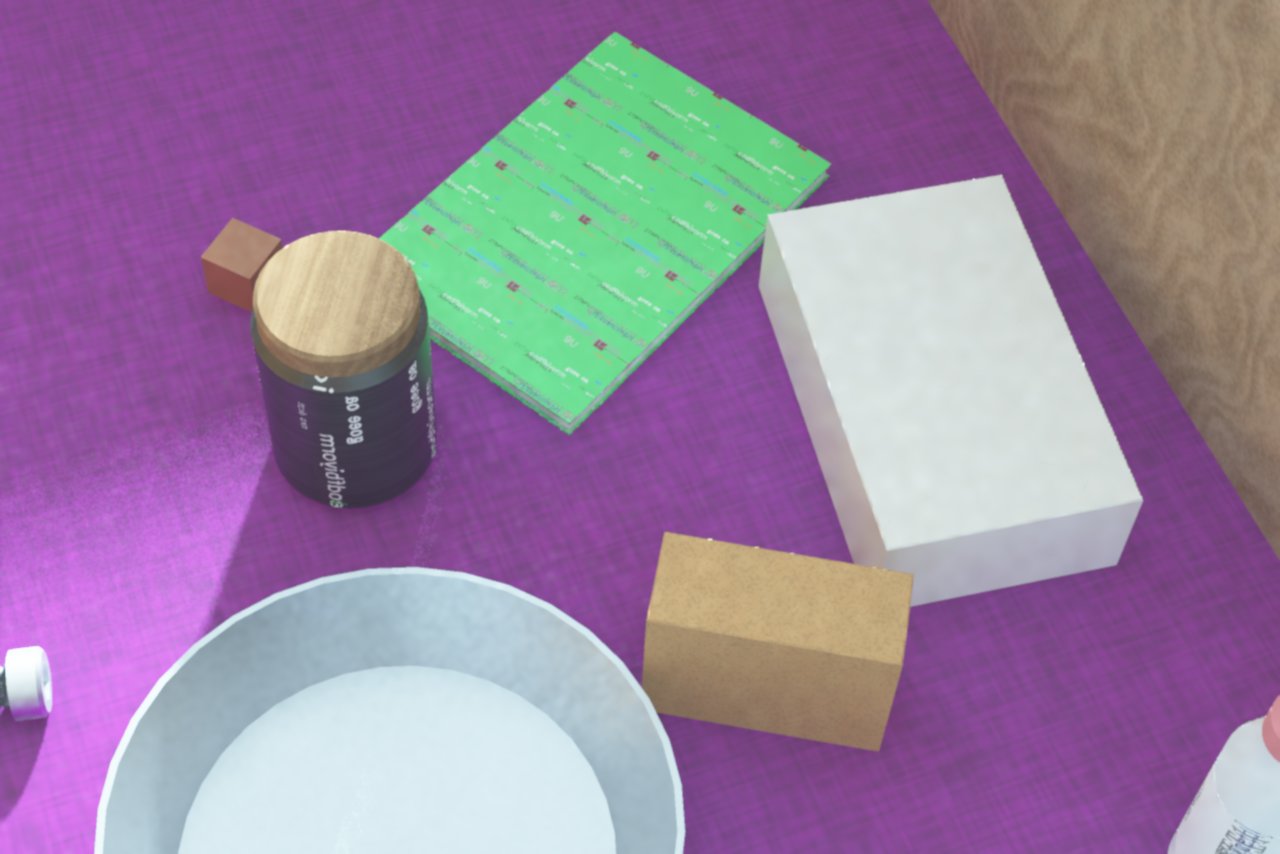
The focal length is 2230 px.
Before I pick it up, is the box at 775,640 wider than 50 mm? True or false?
true

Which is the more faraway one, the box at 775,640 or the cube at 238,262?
cube

